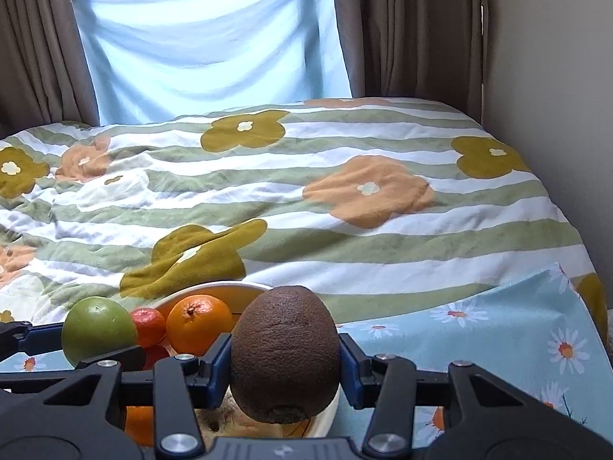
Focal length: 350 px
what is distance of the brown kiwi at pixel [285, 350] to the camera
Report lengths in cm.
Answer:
11.7 cm
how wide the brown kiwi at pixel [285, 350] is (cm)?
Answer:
3.9 cm
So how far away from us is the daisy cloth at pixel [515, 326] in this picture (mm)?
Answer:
288 mm
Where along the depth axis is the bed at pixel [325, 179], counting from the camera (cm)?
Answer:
81.5 cm
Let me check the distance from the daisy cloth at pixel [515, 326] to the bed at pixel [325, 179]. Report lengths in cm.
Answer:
59.8 cm
